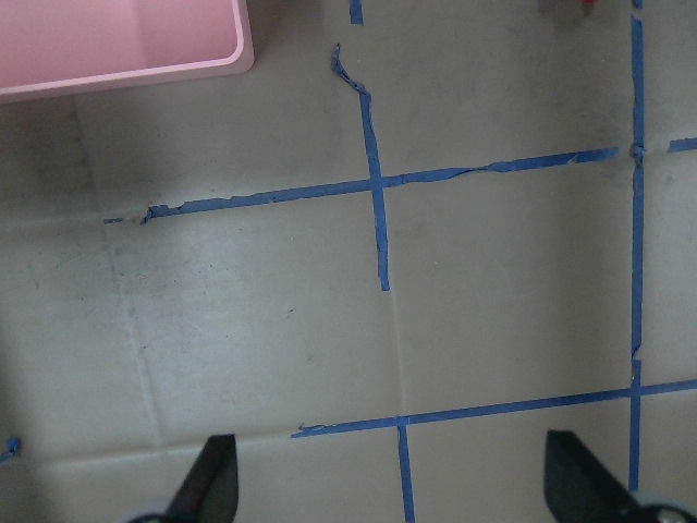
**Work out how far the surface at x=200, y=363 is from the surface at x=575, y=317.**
approx. 368mm

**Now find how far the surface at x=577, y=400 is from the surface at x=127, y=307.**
approx. 453mm

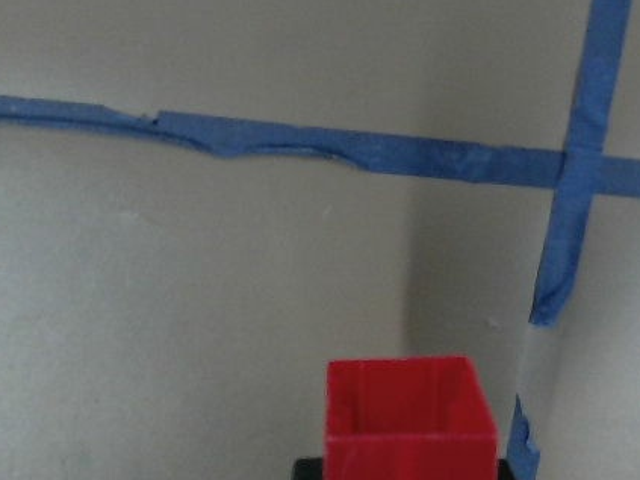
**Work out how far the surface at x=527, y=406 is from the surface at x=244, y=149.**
approx. 106mm

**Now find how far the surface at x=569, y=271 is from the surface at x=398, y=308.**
approx. 47mm

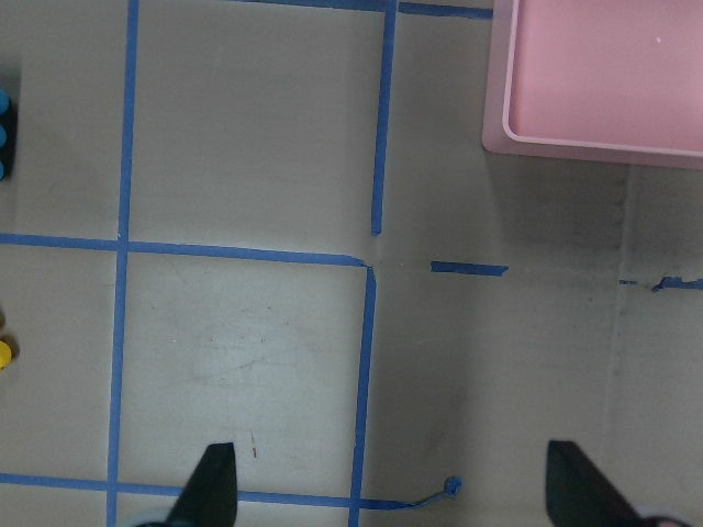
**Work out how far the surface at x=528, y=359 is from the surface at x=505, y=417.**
approx. 62mm

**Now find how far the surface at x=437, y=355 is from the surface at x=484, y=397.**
approx. 63mm

